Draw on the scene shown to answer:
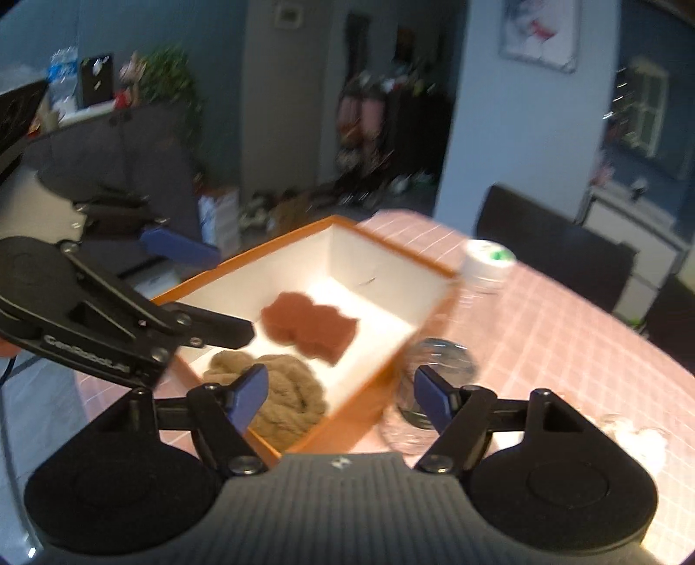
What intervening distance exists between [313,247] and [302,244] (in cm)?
2.3

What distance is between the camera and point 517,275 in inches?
23.47

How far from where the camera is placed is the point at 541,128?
1369 millimetres

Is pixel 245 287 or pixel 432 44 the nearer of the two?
pixel 245 287

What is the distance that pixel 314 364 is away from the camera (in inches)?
14.96

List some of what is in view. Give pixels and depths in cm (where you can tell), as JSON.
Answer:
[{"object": "clear plastic bottle", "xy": [439, 365]}, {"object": "orange-rimmed white box", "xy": [391, 254], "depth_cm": 43.2}]

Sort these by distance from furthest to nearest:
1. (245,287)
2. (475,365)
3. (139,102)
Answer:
(139,102) > (245,287) > (475,365)

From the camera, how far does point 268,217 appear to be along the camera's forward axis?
1.89m

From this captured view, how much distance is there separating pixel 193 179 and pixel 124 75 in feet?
2.58

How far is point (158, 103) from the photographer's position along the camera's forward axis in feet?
3.68

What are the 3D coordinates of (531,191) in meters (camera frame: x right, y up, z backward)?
(1.067, 0.577, -1.576)

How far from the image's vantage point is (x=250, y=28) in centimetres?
144.7

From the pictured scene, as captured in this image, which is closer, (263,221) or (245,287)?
(245,287)

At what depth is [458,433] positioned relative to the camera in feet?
0.22

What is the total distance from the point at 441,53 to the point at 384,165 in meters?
1.71

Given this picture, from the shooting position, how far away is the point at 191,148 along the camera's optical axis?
139.4 cm

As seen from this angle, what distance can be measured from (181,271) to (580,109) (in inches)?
91.36

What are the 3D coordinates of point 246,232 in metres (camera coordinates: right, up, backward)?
(-0.633, 0.383, -2.015)
